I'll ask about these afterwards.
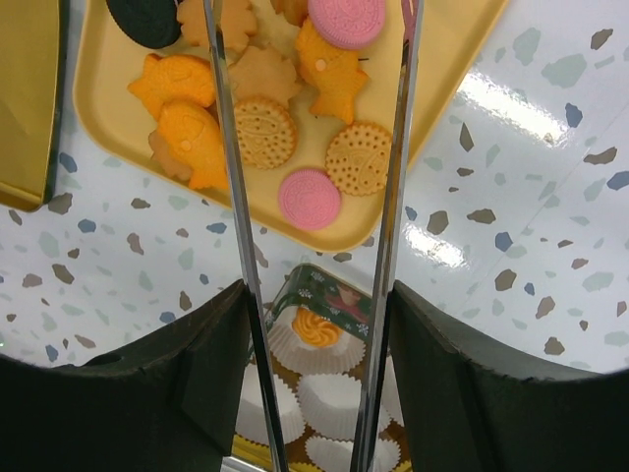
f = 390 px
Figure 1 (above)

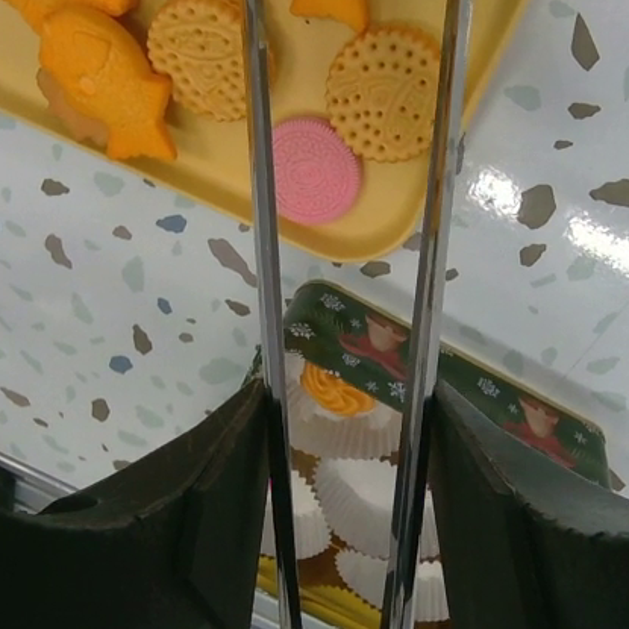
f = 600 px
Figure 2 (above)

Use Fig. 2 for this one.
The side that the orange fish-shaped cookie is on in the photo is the left.
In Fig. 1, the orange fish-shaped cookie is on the left.
